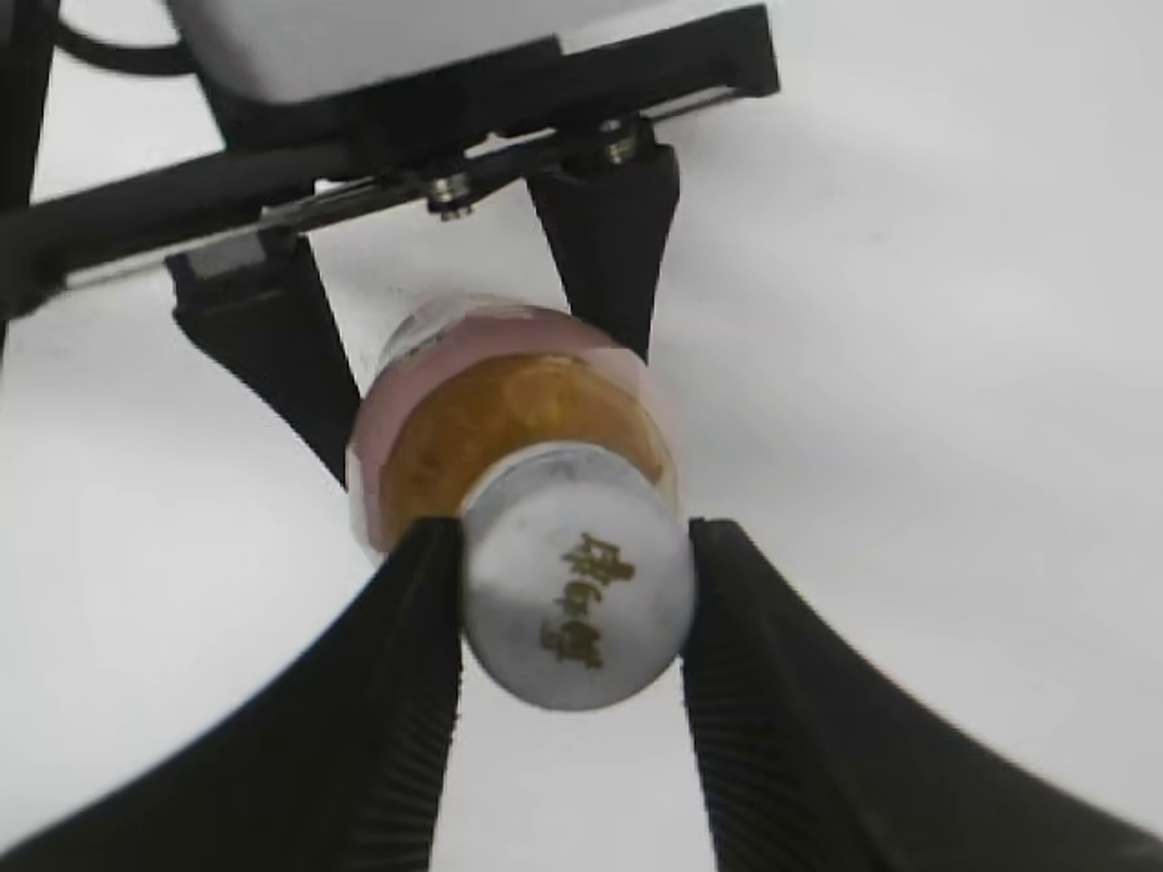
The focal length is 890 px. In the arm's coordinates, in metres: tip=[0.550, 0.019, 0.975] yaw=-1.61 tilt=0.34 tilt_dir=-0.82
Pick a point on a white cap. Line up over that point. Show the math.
White cap: at (576, 611)
Going straight down, the gripper lands at: (577, 589)
Error right in the image: about -0.002 m
Error up in the image: about 0.002 m
Image right, in the arm's axes = (cos(yaw), sin(yaw)) = (cos(-1.61), sin(-1.61)) = (-0.039, -0.999)
Image up, in the arm's axes = (-sin(yaw), cos(yaw)) = (0.999, -0.039)
Move = error right * image right + error up * image up = -0.002 * (-0.039, -0.999) + 0.002 * (0.999, -0.039) = (0.002, 0.002) m
Goal = tip + move = (0.550, 0.019) + (0.002, 0.002) = (0.552, 0.021) m
Length of the move = sqrt(0.002^2 + 0.002^2) = 0.003 m
Lined up before the move (within 0.02 m)? 0.003 < 0.02, so yes
